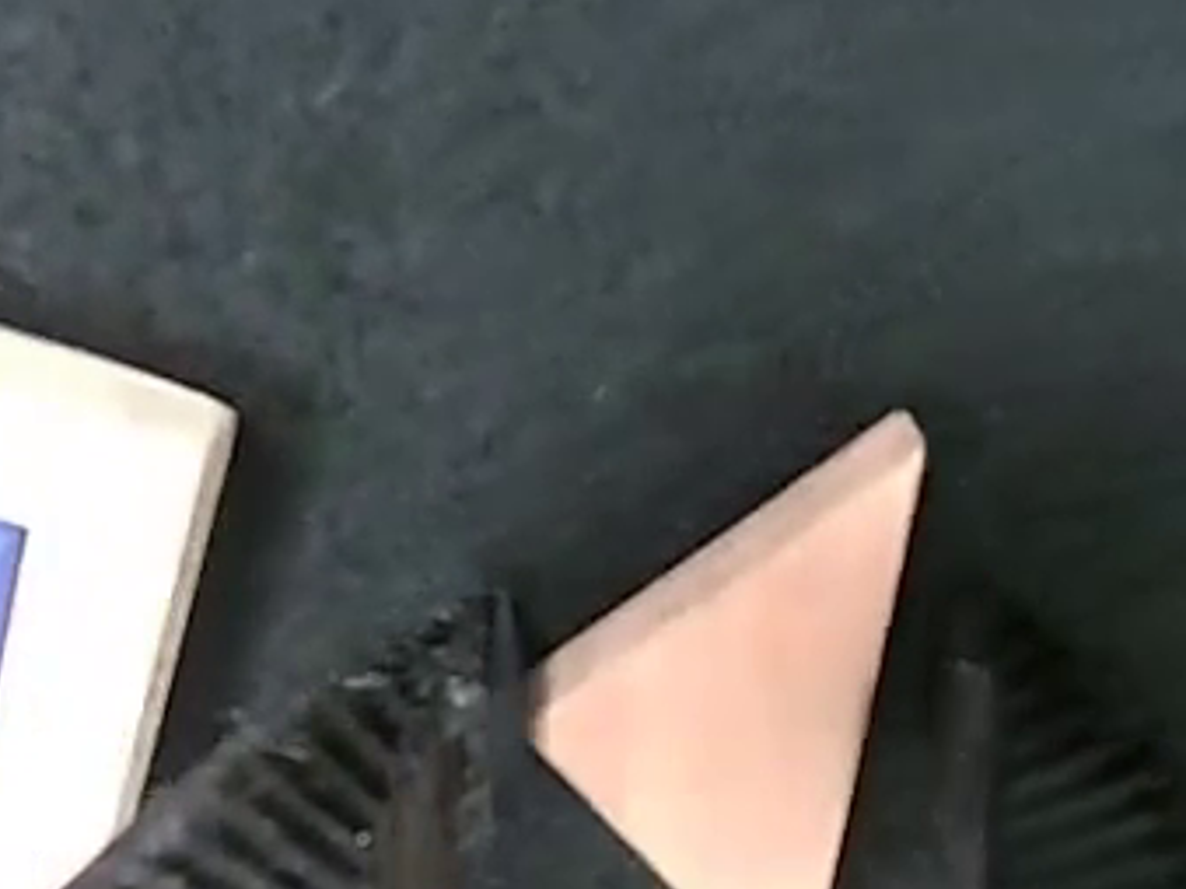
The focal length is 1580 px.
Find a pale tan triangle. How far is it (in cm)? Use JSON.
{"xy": [736, 736], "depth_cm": 12.1}
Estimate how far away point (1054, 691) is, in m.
0.11
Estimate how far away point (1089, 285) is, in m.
0.11
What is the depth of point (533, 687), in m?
0.12
